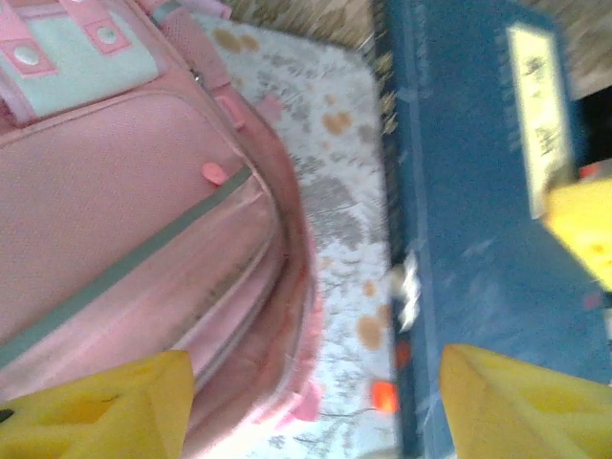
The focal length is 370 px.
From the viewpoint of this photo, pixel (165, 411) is 79 millimetres away.
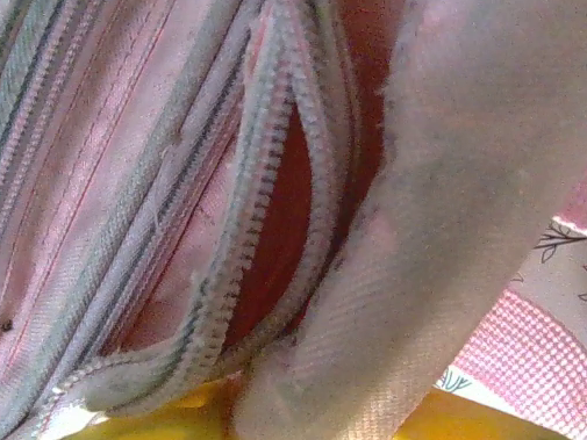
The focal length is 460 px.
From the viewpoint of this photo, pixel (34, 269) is 122 millimetres away.
